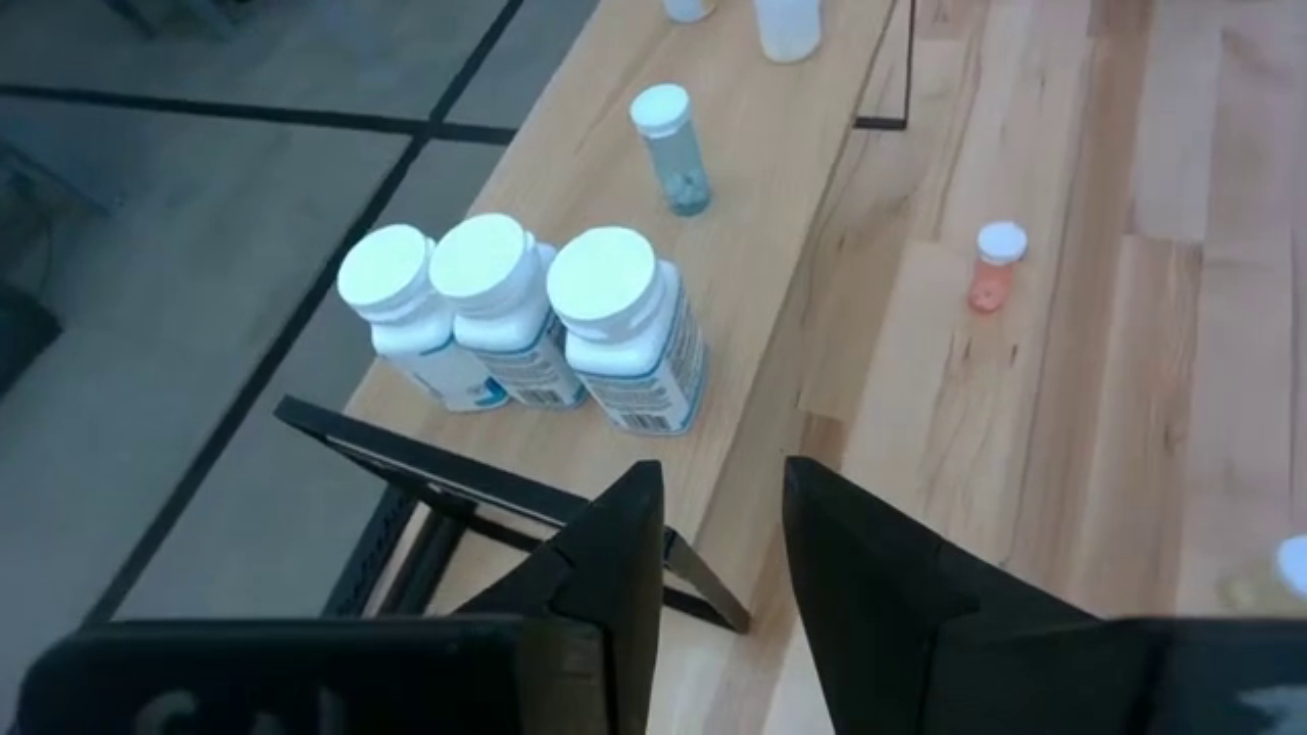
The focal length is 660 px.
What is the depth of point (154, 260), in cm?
195.1
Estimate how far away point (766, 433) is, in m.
0.429
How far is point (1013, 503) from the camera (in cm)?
37.1
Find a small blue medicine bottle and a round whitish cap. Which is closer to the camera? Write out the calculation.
Small blue medicine bottle: pixel (660, 109), depth ≈ 29.1 cm
Round whitish cap: pixel (382, 284), depth ≈ 24.7 cm
Compare the depths: 24.7 < 29.1
Closer to the camera: round whitish cap
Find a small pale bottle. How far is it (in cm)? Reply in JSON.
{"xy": [1001, 241], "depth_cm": 38.2}
